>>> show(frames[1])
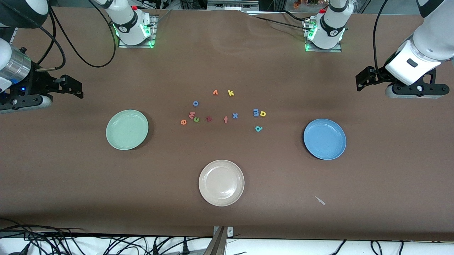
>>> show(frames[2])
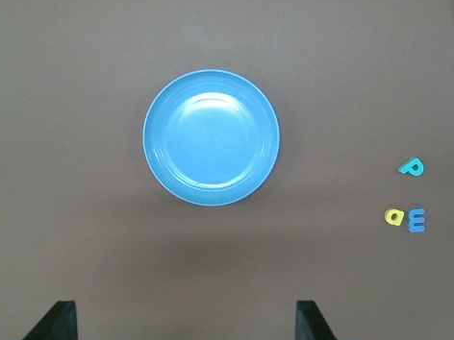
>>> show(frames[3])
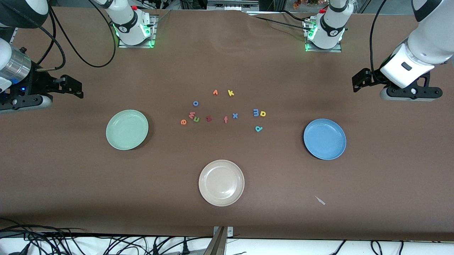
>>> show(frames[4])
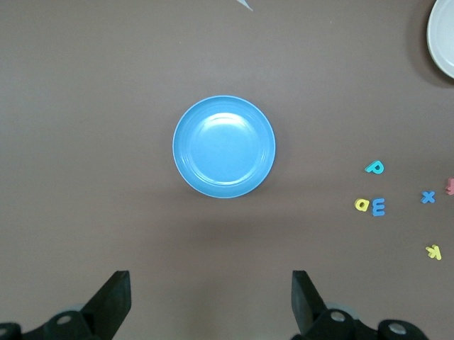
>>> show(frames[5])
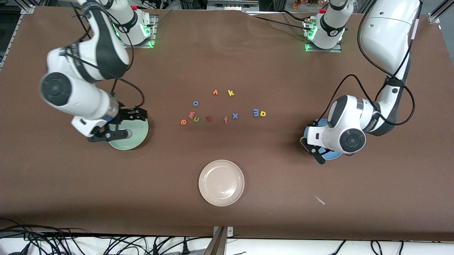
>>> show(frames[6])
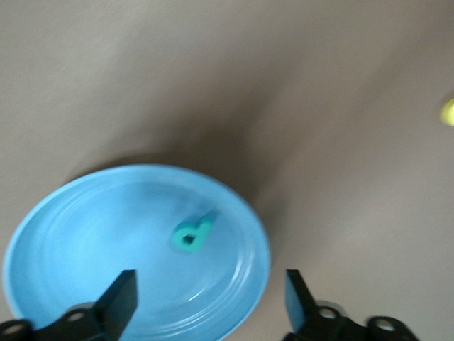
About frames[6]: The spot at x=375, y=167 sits 25.2 cm from the camera.
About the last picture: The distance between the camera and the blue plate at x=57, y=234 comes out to 20.4 cm.
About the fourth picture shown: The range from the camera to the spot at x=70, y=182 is 56.8 cm.
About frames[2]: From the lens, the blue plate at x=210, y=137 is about 55.4 cm away.
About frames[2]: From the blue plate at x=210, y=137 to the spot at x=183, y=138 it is 4.0 cm.
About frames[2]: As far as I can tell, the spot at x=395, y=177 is 57.3 cm from the camera.
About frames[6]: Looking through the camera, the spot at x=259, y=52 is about 19.6 cm away.
